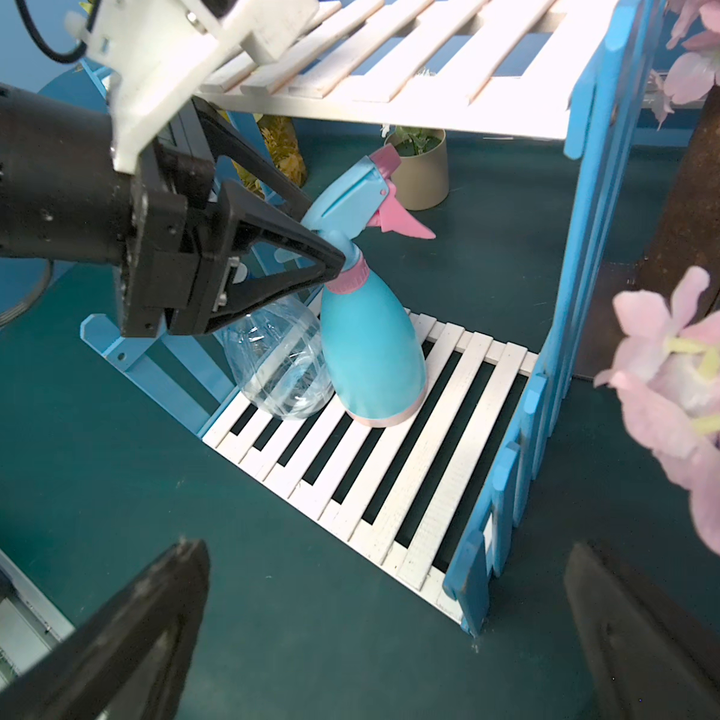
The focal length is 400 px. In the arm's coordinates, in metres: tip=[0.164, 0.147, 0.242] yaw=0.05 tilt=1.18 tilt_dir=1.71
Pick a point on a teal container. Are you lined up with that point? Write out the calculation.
Teal container: pixel (375, 355)
Where the gripper would land if lowered vertically: (453, 672)
Offset right in the image: about -0.031 m
Offset up in the image: about 0.175 m
Image right, in the arm's axes = (cos(yaw), sin(yaw)) = (cos(0.05), sin(0.05)) = (0.999, 0.050)
Image up, in the arm's axes = (-sin(yaw), cos(yaw)) = (-0.050, 0.999)
Move = offset right * image right + offset up * image up = -0.031 * (0.999, 0.050) + 0.175 * (-0.050, 0.999) = (-0.040, 0.173) m
New position = tip + move = (0.164, 0.147) + (-0.040, 0.173) = (0.124, 0.320) m
Length of the move = sqrt((-0.040)^2 + 0.173^2) = 0.178 m
Lined up (within 0.02 m)? 0.178 >= 0.02, so no
